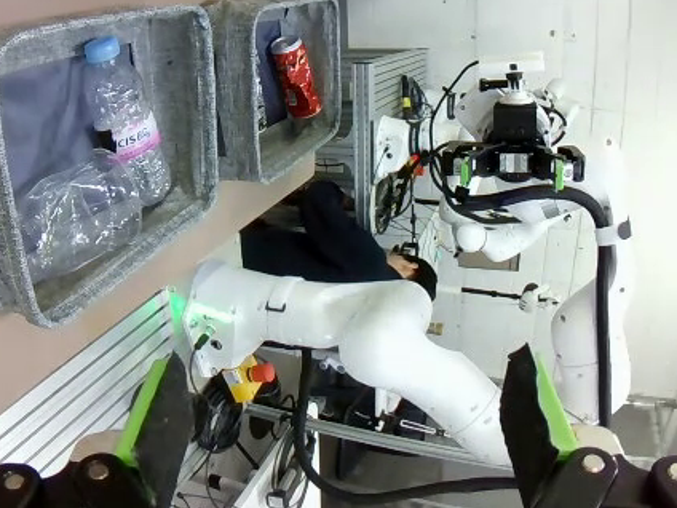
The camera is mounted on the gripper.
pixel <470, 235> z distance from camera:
1884 millimetres
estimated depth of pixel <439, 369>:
831 millimetres
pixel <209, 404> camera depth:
1076 millimetres
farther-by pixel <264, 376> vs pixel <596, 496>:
1010 millimetres
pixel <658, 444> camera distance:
3573 millimetres
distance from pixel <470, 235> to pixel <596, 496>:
1843 millimetres
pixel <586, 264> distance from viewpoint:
3514 millimetres
